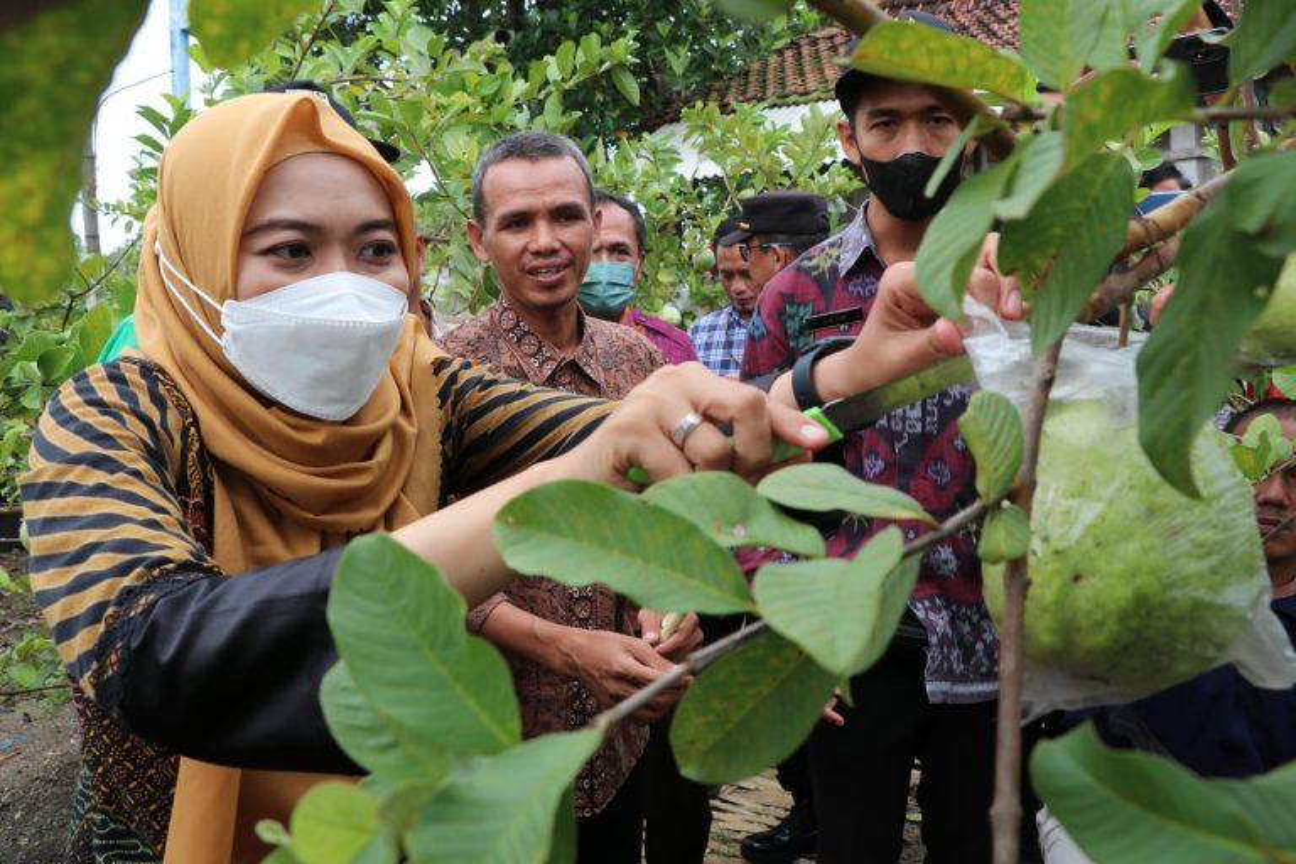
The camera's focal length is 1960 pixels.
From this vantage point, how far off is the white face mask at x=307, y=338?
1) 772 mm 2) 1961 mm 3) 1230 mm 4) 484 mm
3
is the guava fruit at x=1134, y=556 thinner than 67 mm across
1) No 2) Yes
1
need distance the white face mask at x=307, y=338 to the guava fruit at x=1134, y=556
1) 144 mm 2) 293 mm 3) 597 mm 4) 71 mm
3
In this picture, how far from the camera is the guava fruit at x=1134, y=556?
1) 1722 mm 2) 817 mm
2
